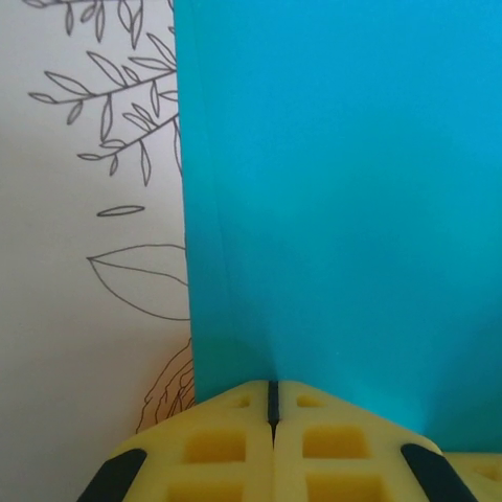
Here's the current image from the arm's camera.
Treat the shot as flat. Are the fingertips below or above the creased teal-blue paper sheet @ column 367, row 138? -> Below.
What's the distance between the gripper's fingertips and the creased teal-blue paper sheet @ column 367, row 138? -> 2.5 inches.
